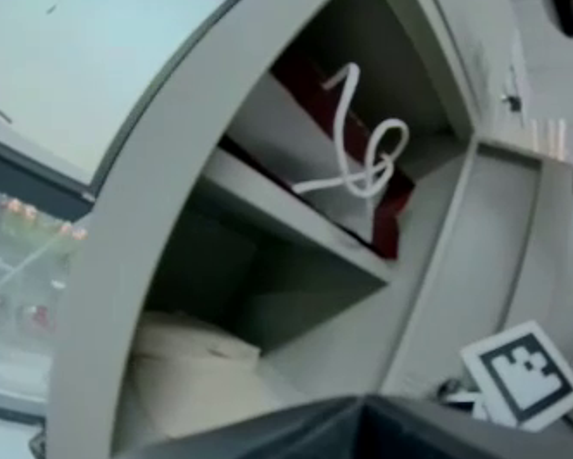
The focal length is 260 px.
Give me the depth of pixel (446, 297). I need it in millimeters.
242
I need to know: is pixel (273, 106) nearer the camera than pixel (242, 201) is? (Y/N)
N
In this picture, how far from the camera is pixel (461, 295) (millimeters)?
233
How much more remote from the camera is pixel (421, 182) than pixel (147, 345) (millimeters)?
96
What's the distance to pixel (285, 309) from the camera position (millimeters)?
431
